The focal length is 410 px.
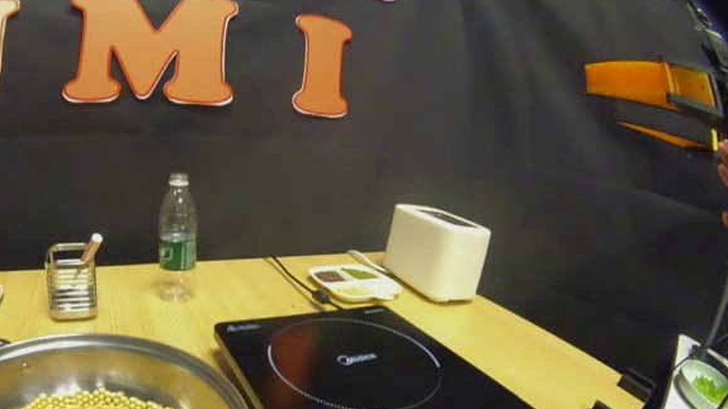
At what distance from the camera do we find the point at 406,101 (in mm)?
999

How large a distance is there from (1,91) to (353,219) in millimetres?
884

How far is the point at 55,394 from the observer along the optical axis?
0.846ft

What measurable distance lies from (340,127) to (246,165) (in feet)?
0.83

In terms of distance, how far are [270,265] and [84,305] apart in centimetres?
43.1

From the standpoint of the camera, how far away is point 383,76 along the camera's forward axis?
3.286ft

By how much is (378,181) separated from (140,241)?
60.9 centimetres

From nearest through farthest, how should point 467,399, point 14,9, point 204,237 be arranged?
point 467,399 → point 14,9 → point 204,237

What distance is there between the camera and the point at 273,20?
34.59 inches

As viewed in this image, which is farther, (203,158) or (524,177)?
(524,177)

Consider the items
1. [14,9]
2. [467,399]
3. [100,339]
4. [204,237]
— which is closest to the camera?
[100,339]

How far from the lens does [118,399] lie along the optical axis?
0.29 metres

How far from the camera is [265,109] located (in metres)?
0.91

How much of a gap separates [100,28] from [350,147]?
65.0 cm

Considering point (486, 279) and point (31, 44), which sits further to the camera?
point (486, 279)

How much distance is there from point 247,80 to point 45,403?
831 mm

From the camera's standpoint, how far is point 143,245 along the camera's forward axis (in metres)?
0.81

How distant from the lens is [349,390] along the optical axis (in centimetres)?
36.7

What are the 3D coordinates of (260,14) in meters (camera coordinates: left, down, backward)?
(0.188, -0.518, -0.857)

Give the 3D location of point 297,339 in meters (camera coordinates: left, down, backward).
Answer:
(0.071, 0.178, -0.444)

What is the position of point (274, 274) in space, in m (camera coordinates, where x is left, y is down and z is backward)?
(0.179, 0.160, -0.796)

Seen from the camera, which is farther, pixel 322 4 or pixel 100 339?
pixel 322 4

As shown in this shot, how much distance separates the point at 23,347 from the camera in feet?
0.82
